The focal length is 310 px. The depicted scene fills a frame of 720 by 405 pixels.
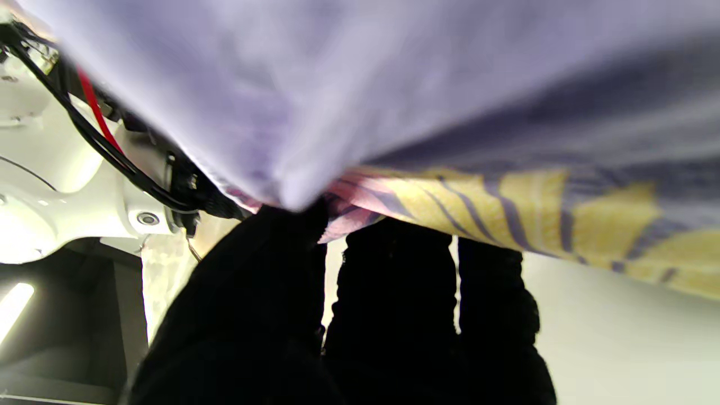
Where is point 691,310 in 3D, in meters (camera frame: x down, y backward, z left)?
(0.109, -0.342, -0.386)

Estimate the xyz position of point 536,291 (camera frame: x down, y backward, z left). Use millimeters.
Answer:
(111, -447, -268)

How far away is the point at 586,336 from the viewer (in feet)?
1.259

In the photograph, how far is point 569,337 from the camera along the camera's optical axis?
1.289ft

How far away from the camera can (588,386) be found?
1.165 ft

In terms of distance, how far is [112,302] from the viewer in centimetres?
395.9

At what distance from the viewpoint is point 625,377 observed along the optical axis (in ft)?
1.119

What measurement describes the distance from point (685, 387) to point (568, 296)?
0.138 m

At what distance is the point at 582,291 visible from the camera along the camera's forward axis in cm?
41.6

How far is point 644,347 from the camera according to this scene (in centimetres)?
34.7

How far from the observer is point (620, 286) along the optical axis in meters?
0.395

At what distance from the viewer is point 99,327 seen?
3.528 metres

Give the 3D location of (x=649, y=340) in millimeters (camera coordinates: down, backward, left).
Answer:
(144, -348, -341)
